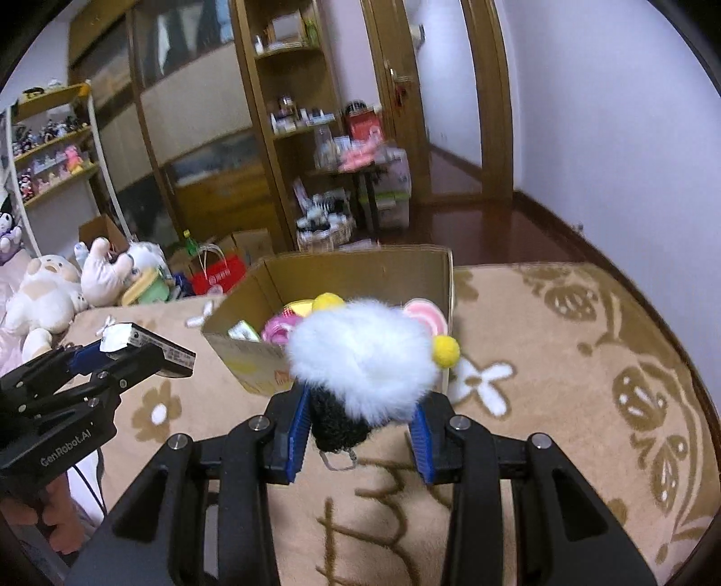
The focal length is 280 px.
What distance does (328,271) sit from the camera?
34.2 centimetres

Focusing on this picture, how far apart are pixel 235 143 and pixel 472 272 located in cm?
135.5

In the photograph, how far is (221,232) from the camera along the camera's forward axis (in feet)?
4.75

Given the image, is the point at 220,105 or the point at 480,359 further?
the point at 220,105

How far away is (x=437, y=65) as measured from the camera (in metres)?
1.29

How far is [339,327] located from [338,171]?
3.664 ft

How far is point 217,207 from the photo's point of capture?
4.488ft

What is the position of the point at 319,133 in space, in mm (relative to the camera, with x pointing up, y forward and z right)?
(735, 1073, -178)

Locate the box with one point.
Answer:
[361,266]

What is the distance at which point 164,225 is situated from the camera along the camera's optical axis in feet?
4.80

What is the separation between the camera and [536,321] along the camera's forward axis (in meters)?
0.31

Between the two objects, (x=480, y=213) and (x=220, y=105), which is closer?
(x=220, y=105)

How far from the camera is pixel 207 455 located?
6.4cm

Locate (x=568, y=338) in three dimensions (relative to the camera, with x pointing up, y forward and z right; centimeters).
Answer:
(-4.9, 27.3, 26.0)

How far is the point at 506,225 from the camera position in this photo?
155.1 cm

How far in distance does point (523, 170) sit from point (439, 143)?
0.66 metres

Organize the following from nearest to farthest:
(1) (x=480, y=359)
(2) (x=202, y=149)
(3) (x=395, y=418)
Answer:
(3) (x=395, y=418)
(1) (x=480, y=359)
(2) (x=202, y=149)

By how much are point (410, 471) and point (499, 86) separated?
2.12 m
